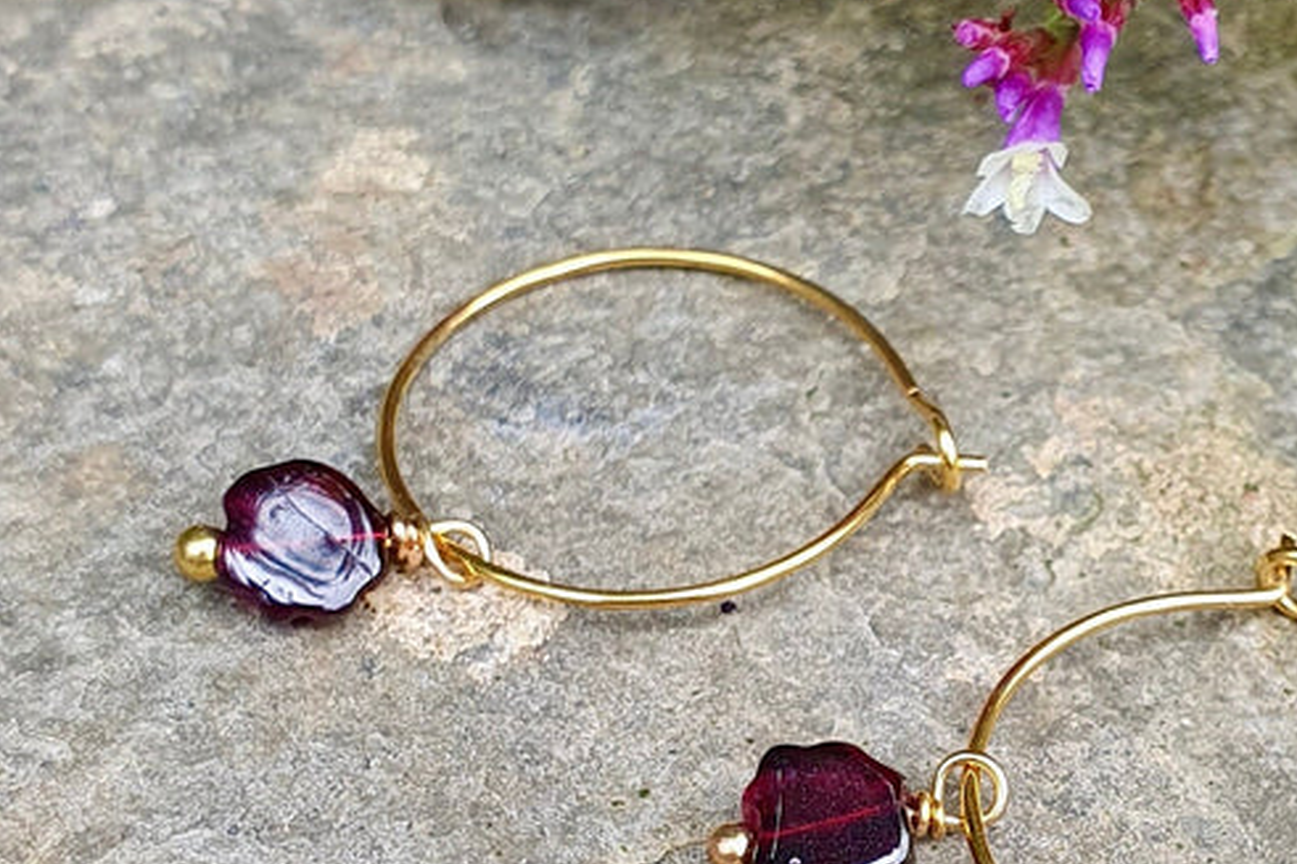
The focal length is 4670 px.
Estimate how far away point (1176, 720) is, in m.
0.208
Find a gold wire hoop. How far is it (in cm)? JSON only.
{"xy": [653, 257], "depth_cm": 22.1}
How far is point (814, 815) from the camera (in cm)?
19.7
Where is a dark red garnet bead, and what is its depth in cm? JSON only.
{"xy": [828, 830], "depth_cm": 19.7}
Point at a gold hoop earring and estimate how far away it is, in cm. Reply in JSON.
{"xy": [886, 817], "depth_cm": 19.8}
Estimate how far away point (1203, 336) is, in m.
0.219
